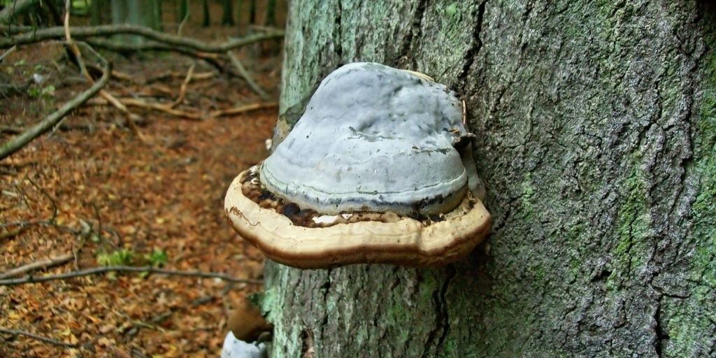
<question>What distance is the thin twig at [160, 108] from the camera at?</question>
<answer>about 3.4 m</answer>
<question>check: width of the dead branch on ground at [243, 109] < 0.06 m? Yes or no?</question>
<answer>yes</answer>
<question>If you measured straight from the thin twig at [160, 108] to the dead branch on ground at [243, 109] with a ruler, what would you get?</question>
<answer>about 0.5 m</answer>
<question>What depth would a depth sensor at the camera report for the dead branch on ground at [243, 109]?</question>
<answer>about 3.8 m</answer>
